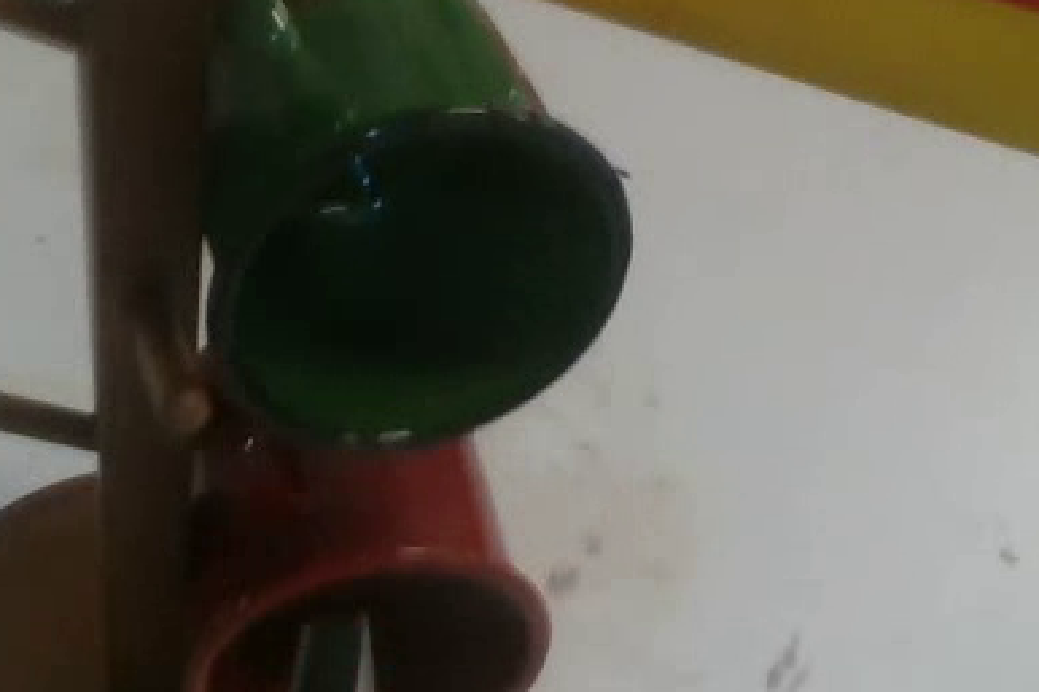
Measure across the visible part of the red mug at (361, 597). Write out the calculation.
Real size ≈ 9.4 cm
Endpoints: (199, 590), (545, 607)
Apparent size = √((545 − 199)² + (607 − 590)²) = 346 px
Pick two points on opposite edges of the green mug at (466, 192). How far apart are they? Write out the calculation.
Real size ≈ 8.7 cm
Endpoints: (205, 181), (625, 200)
Apparent size = √((625 − 205)² + (200 − 181)²) = 420 px
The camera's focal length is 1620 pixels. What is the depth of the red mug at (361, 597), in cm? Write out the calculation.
Distance = focal length × real size ÷ apparent size = 1620 × 9.4 ÷ 346 = 44.0 cm
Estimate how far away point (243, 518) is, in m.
0.44
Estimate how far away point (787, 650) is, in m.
0.58
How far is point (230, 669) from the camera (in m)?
0.47
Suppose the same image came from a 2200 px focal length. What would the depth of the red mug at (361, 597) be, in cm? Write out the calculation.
Distance = focal length × real size ÷ apparent size = 2200 × 9.4 ÷ 346 = 59.8 cm
